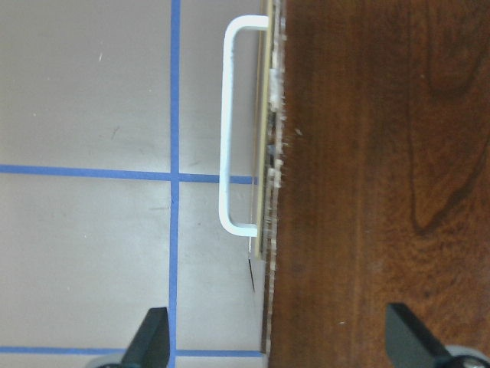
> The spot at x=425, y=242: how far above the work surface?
0.0 cm
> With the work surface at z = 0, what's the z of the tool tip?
7.4 cm
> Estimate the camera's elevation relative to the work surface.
21.8 cm
